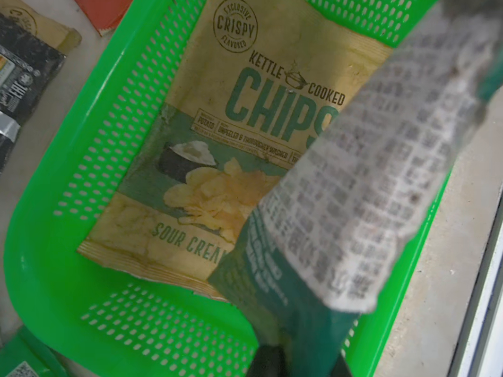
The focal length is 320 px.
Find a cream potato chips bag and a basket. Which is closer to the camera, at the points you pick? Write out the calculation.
Cream potato chips bag: at (275, 69), depth ≈ 31.9 cm
Basket: at (171, 343), depth ≈ 23.7 cm
Depths: 23.7 < 31.9
Answer: basket
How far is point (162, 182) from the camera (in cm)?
28.1
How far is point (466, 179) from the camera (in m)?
0.32
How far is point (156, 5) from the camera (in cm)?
24.7
